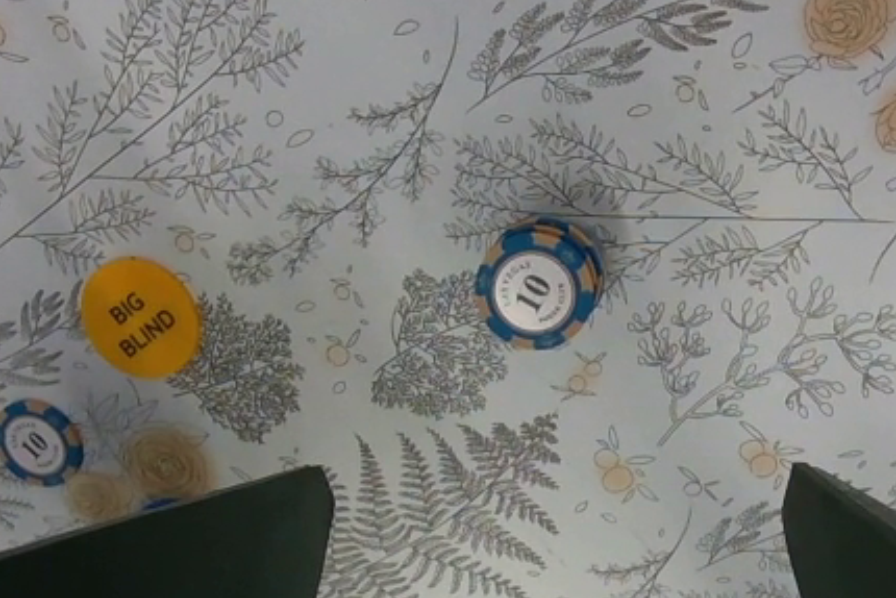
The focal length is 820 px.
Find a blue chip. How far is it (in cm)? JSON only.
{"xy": [38, 442], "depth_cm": 35.0}
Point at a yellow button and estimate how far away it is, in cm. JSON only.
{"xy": [140, 315], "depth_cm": 32.4}
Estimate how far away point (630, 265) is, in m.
0.30
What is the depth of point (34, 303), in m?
0.33
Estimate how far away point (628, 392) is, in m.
0.32
